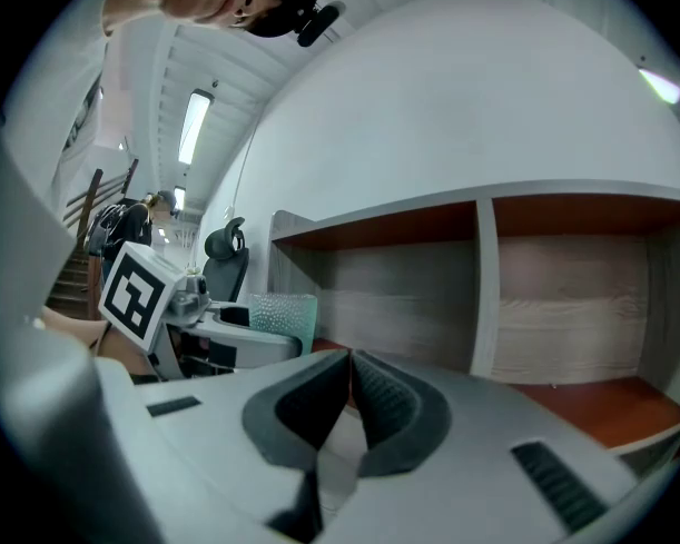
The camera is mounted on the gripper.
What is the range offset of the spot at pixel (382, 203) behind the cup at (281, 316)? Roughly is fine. 5 inches.
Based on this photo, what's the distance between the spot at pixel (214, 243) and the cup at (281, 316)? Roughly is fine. 30 inches.
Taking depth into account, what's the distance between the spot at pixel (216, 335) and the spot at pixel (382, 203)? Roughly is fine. 12 inches.
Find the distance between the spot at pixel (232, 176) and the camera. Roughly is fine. 53 inches.
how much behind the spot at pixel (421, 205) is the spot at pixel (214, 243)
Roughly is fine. 22 inches.
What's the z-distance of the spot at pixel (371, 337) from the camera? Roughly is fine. 11 inches.
